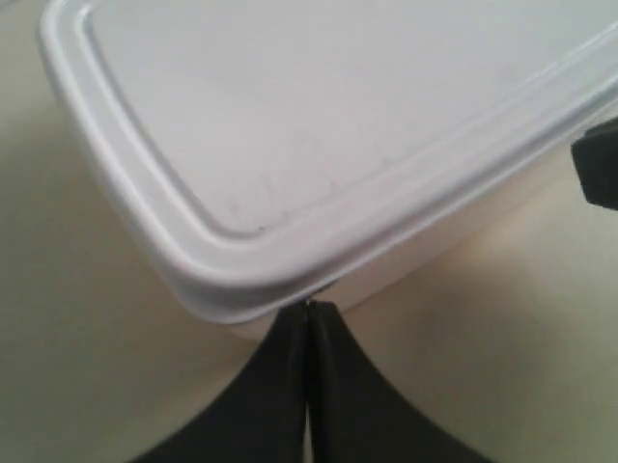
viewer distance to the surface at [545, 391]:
15 cm
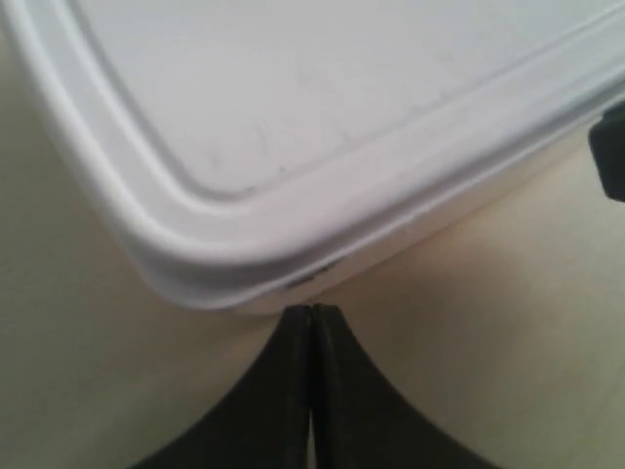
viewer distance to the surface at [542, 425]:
13 cm
